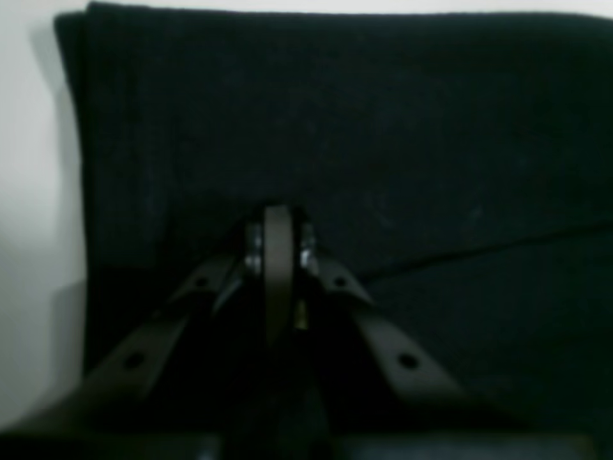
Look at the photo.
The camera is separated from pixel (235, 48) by 13.0 cm.
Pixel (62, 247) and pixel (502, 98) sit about 18.3 cm from each other.
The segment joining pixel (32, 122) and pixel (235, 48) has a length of 8.0 cm.
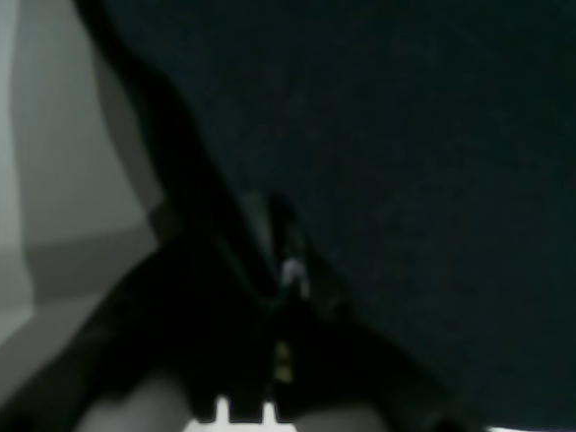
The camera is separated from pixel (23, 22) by 12.5 cm.
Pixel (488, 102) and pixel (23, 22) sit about 12.1 cm from each other.
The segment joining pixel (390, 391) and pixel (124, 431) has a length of 3.8 cm.
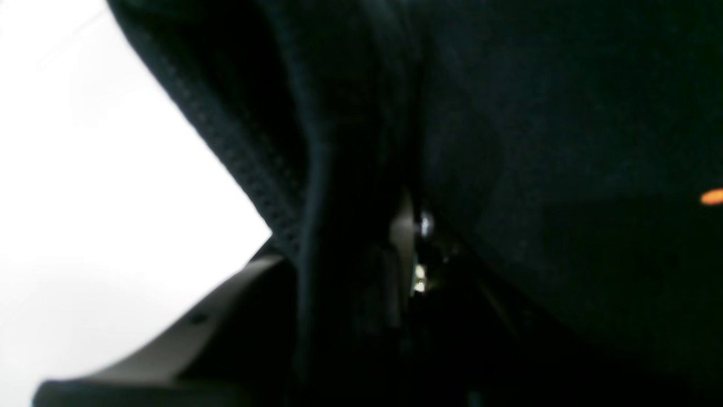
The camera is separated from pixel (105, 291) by 17.5 cm.
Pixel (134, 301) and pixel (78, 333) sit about 6.0 cm from each other.
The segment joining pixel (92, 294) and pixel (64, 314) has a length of 3.5 cm.
